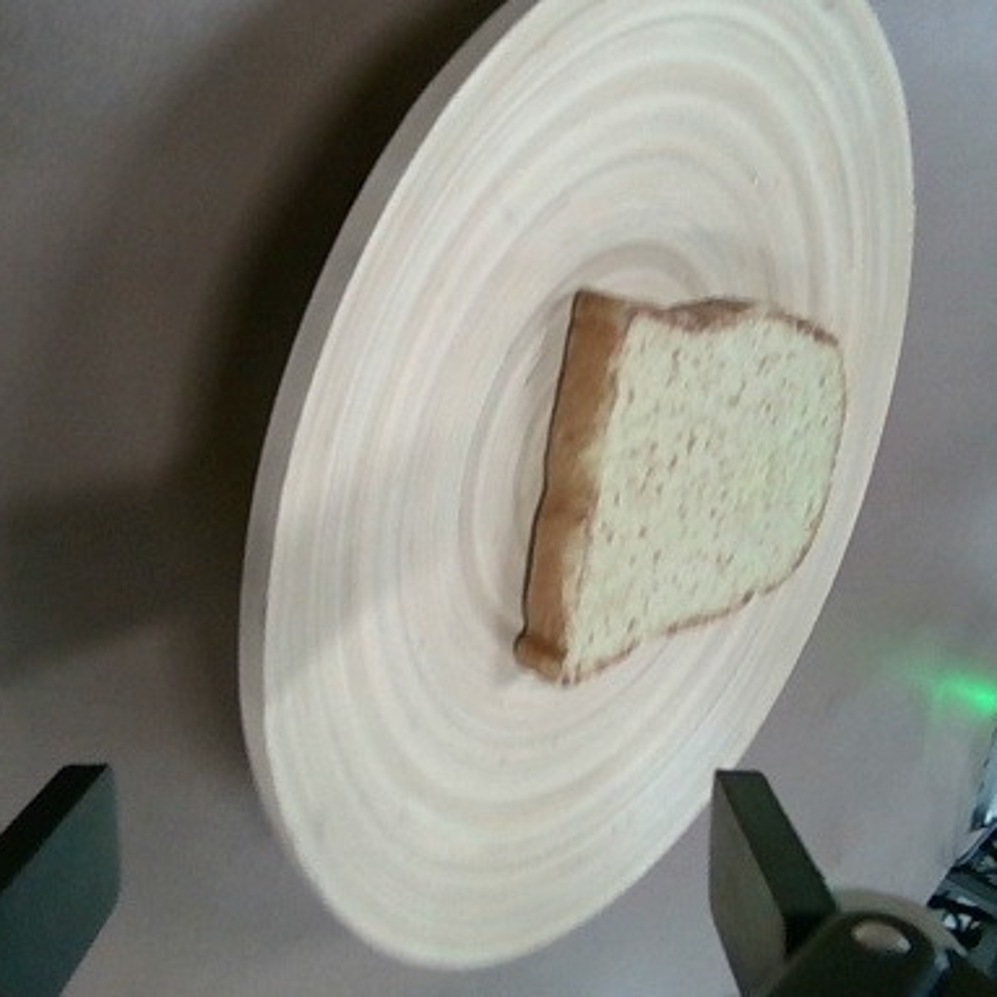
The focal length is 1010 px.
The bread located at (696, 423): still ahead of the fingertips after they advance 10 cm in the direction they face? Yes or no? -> Yes
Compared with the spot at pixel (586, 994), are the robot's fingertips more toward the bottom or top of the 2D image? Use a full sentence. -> The robot's fingertips are nearer the top of the 2D image than the spot at pixel (586, 994).
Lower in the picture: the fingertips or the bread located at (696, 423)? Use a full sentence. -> The fingertips are lower in the picture.
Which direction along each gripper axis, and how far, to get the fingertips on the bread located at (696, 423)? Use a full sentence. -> Move the gripper 0.08 m right, 0.06 m up and 0.16 m forward.
